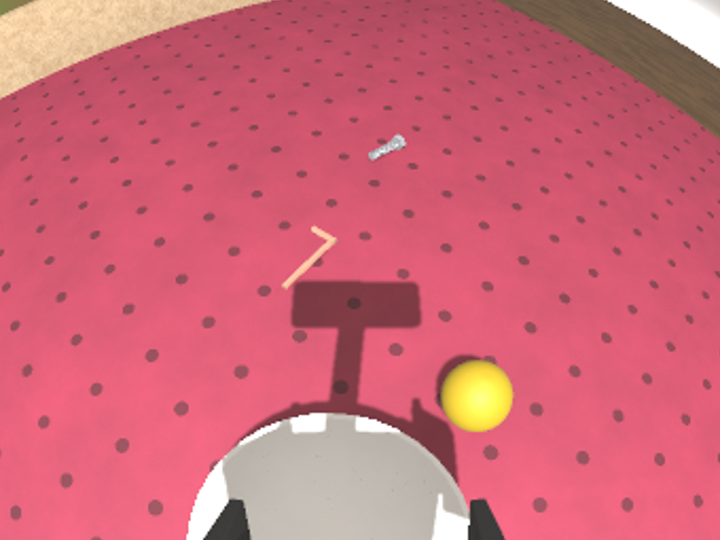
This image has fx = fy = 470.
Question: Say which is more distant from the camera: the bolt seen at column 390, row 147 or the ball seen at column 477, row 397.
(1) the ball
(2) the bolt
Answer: 2

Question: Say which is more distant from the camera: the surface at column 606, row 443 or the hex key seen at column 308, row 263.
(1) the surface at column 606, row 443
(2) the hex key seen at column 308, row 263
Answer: 2

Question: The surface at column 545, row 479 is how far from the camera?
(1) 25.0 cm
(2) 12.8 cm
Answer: 1

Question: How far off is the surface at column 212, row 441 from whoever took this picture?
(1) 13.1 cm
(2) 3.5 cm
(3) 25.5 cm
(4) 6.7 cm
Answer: 3

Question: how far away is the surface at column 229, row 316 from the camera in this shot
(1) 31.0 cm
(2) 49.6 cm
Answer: 1

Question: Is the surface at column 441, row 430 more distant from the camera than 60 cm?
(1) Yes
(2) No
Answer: 2

